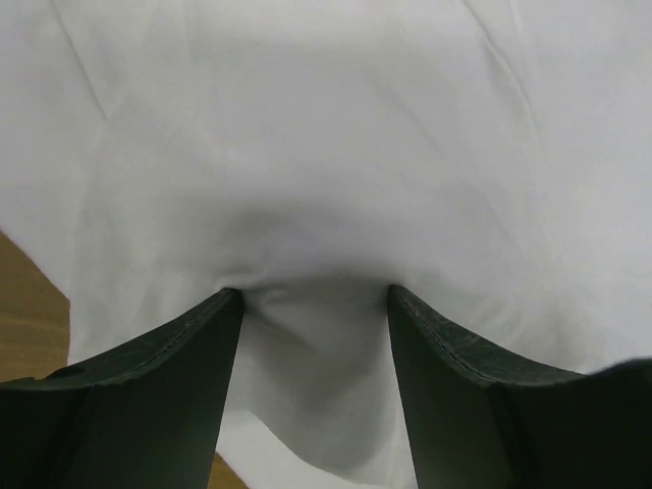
please estimate depth for the spot at (338, 49)
In cm, please.
=> 12.7
Please report the distance between the lens and the spot at (131, 324). In cm, please.
=> 15.1
Depth estimate for the spot at (386, 332), please. In cm, please.
=> 15.5
quick check: the spot at (97, 315) or the spot at (431, 26) closer to cam?
=> spot at (431, 26)
